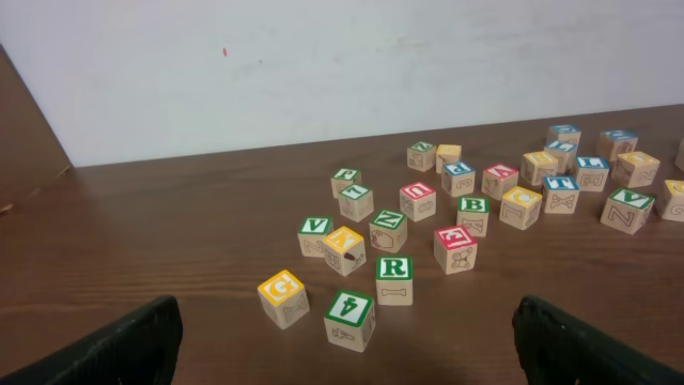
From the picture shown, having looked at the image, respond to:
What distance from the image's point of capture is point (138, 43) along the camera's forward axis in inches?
21.23

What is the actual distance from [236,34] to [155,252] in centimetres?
34.3

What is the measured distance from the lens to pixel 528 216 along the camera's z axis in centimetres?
35.2

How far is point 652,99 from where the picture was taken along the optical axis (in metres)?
0.577

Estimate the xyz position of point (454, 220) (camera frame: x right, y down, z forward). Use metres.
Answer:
(0.122, 0.031, 0.385)

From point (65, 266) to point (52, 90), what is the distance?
362mm

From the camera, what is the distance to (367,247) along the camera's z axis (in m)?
0.365

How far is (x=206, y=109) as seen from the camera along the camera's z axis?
23.36 inches

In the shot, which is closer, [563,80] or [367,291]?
[367,291]

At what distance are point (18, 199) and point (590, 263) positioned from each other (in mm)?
788

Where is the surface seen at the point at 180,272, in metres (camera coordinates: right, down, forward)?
(-0.174, 0.083, 0.365)

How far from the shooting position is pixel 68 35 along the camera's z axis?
0.536 m

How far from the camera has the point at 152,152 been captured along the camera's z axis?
0.636 m

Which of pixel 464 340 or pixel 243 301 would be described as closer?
pixel 464 340

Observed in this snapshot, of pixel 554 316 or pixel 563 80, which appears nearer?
pixel 554 316

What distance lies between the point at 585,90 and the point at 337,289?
542 mm

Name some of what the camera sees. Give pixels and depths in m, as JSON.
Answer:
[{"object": "white wall", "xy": [342, 64], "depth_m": 0.553}]

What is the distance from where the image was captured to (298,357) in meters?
0.266
